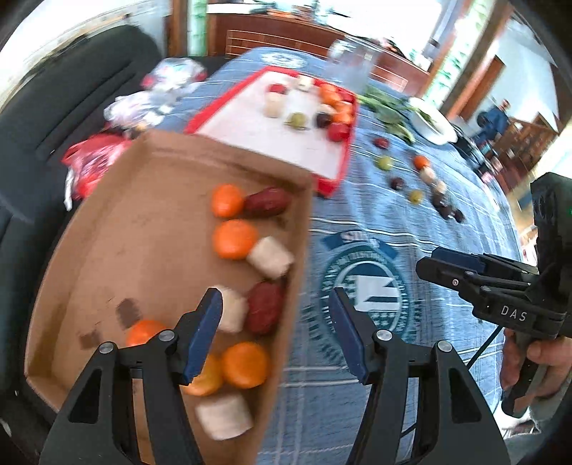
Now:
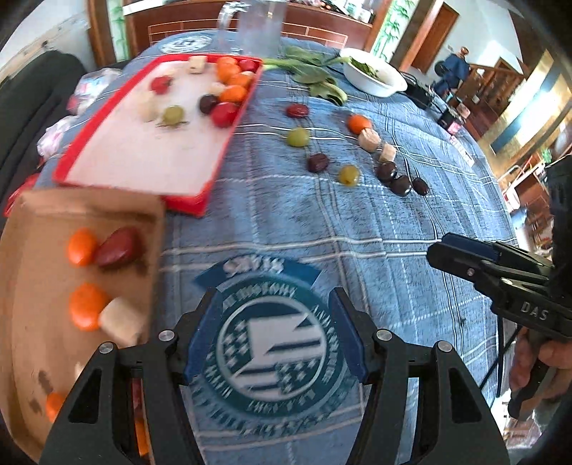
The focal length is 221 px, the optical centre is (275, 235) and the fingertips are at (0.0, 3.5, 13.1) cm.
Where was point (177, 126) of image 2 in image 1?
[298, 128]
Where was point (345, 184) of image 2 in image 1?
[412, 202]
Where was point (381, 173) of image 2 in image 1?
[435, 200]
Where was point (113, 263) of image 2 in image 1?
[267, 211]
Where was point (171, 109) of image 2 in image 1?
[299, 115]
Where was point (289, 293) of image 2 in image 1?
[382, 262]
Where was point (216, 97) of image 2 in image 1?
[329, 116]
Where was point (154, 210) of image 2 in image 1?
[304, 182]
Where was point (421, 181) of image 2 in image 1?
[460, 212]
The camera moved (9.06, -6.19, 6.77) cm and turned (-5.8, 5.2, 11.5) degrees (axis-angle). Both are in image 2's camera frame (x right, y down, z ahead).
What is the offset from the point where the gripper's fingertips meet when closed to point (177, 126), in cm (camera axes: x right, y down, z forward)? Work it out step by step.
Same point in image 1: (298, 128)
Lens distortion: too large to triangulate
Estimated depth: about 22.5 cm
Right of the camera: about -11.9 cm
Down from the camera: about -13.2 cm
Offset = (right, down, depth) - fingertips = (-11.9, -13.2, 22.5) - (0.0, 3.5, 13.1) = (-11.9, -16.7, 9.4) cm
If I closed now, would that point be between the fingertips? no
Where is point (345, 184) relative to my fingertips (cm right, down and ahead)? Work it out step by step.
Same point in image 1: (412, 202)
Lens distortion: too large to triangulate
Estimated depth: about 22.5 cm
Right of the camera: about 7.6 cm
Down from the camera: about -5.4 cm
Offset = (right, down, depth) - fingertips = (7.6, -5.4, 22.5) - (0.0, 3.5, 13.1) = (7.6, -8.9, 9.4) cm
If I closed now, would that point be between the fingertips? no
